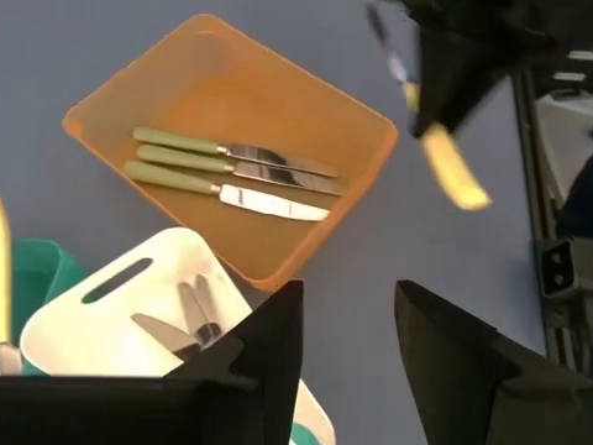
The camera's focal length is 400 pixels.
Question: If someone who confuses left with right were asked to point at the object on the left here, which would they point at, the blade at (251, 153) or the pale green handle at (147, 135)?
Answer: the blade

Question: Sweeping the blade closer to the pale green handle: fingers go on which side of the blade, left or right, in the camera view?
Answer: right

